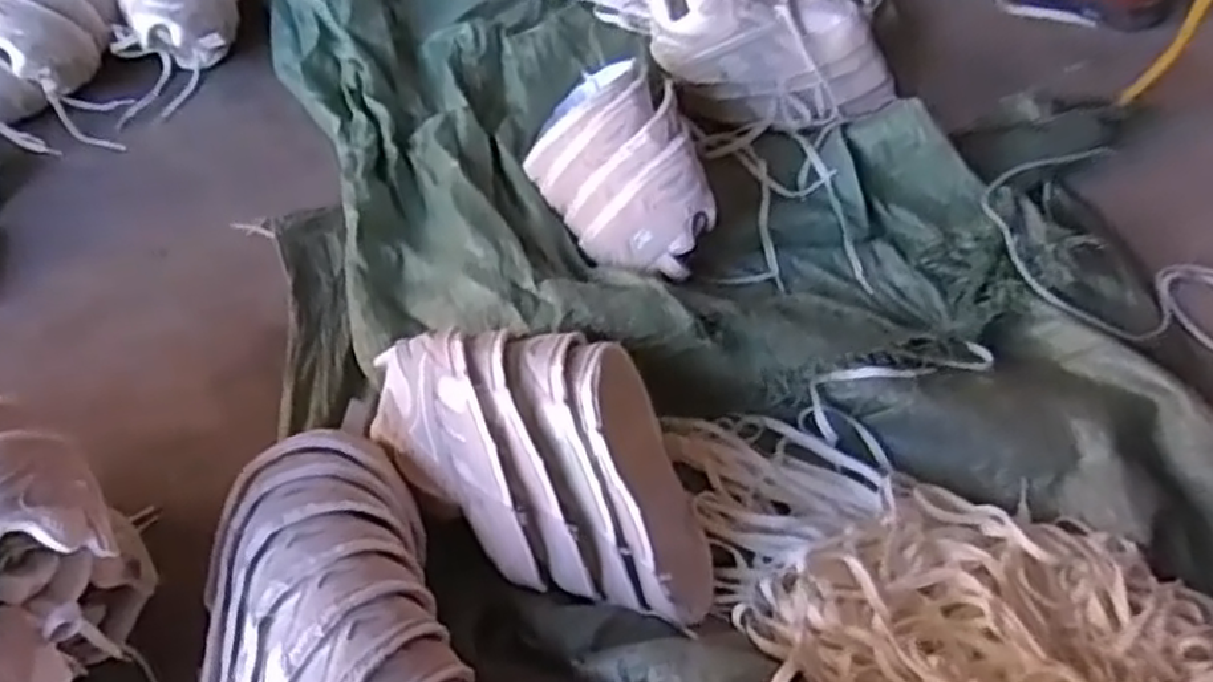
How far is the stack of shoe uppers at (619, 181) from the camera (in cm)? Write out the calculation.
Edges: (559, 105), (686, 275)
Actual size ~ 20.3 cm
Apparent size = sqrt((686 - 559)**2 + (275 - 105)**2) = 212 px
Focal length ~ 990 px
Depth = focal length * actual size / apparent size = 990 * 20.3 / 212 = 94.8 cm
